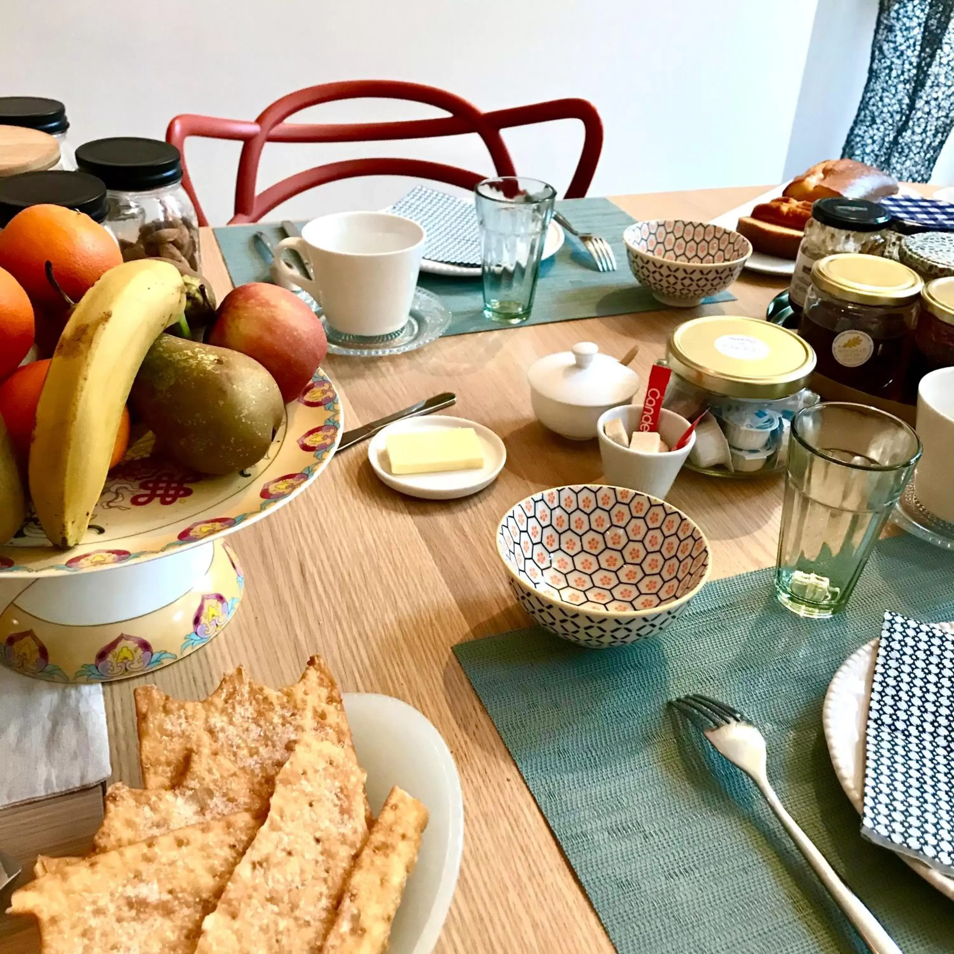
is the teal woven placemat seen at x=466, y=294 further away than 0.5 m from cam Yes
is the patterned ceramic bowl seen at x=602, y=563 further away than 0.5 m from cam Yes
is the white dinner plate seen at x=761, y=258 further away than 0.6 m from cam Yes
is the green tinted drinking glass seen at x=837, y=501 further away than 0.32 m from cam Yes
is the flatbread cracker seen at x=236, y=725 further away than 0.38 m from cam Yes
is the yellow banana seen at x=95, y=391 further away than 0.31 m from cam Yes
